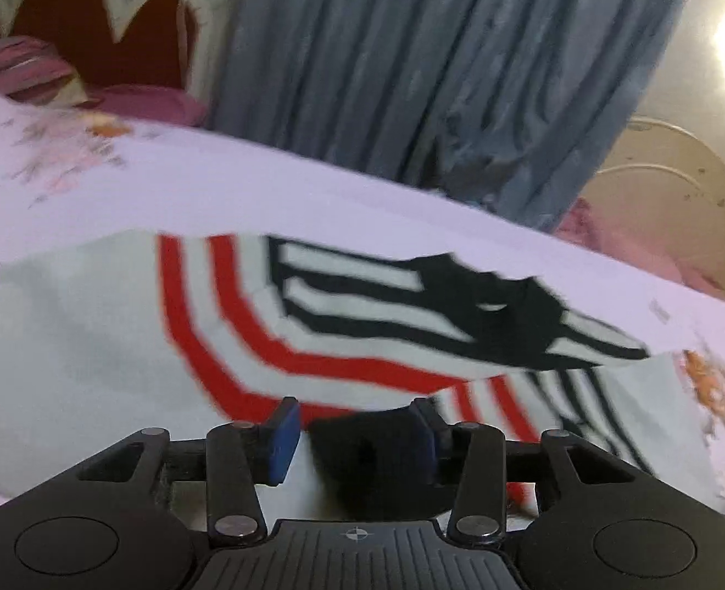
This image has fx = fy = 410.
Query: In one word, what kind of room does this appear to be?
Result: Bedroom
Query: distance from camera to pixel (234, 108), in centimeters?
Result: roughly 131.4 centimeters
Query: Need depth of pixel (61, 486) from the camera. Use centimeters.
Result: roughly 5.9 centimeters
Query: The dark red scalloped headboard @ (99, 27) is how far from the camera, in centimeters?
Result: roughly 107.9 centimeters
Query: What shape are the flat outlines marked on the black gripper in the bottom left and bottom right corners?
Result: Oval
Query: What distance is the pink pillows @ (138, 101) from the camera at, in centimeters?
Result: roughly 119.2 centimeters
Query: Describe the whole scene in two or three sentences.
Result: A white garment with red and black stripes lies spread out on a pale surface with a floral pattern, with part of it bunched up near a black gripper. The gripper's two jaws reach in from the bottom edge of the photo. Grey-blue curtains hang in the background, with pinkish fabric items on either side.
